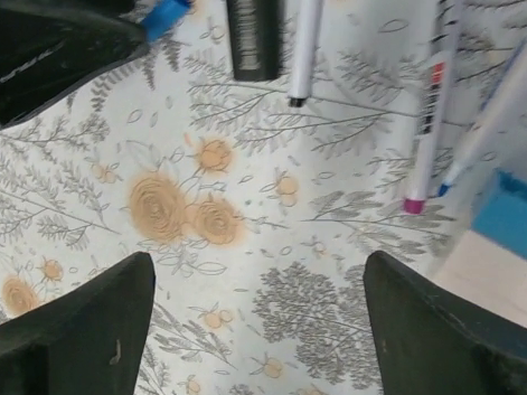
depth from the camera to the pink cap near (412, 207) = 22 centimeters
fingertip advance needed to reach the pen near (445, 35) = 9 centimeters
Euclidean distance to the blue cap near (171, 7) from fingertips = 15 centimeters
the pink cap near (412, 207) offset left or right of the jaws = 7 centimeters right
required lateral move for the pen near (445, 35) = Right
